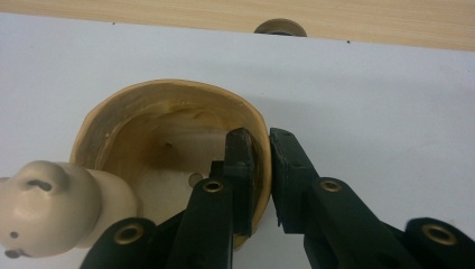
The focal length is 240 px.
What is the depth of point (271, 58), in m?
0.179
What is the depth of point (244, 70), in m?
0.179
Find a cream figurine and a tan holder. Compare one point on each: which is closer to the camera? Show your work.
Cream figurine: at (53, 204), depth ≈ 6.3 cm
Tan holder: at (169, 119), depth ≈ 11.0 cm
Compare the depths: 6.3 < 11.0
Closer to the camera: cream figurine
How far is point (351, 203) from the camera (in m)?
0.062
